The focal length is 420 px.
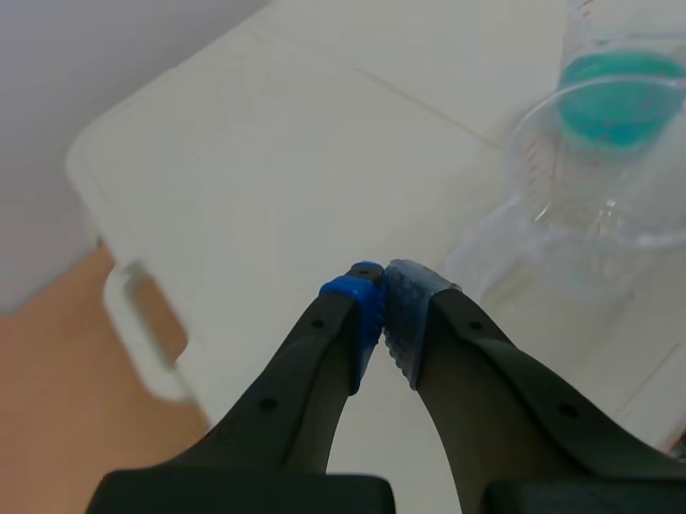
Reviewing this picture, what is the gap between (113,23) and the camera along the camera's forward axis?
0.52 m

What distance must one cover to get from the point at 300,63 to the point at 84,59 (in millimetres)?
308

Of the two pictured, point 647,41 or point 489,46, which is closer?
point 647,41

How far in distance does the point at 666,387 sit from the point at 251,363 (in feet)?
0.74

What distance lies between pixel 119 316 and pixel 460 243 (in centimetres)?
26.1

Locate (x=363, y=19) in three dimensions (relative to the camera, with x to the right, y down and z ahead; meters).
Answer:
(0.018, -0.259, 0.440)

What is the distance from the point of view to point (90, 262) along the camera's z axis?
2.168 feet

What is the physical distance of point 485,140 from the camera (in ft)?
1.04

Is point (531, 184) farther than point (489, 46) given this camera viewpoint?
No

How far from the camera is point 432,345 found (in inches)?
4.13

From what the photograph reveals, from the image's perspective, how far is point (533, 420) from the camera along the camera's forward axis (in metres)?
0.07

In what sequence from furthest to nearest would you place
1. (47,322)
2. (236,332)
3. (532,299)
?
(47,322) > (236,332) > (532,299)

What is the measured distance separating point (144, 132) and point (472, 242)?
1.116 ft

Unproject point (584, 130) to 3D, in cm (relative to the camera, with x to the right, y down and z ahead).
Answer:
(16.2, -9.3, 28.5)

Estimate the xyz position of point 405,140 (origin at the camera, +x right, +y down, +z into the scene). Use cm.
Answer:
(4.7, -9.9, 33.5)

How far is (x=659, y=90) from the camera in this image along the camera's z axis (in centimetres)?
26.9

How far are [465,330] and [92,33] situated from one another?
0.62m

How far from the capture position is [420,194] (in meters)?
0.30

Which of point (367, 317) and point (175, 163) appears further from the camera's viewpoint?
point (175, 163)

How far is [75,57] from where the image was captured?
52.0 centimetres

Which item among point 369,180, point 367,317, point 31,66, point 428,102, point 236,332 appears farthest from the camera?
point 31,66

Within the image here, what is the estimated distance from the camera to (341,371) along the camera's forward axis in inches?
3.89

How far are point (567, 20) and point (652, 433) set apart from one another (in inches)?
13.43
